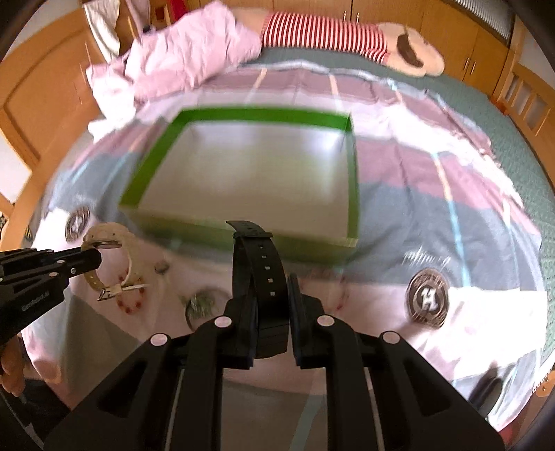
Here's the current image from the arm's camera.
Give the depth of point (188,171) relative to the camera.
That's 0.330 meters.
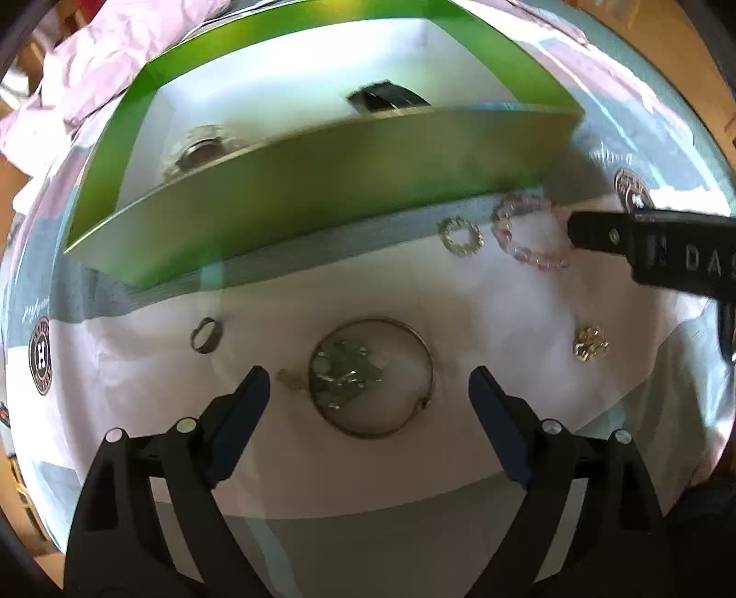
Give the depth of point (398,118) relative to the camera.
That's 0.088 meters.
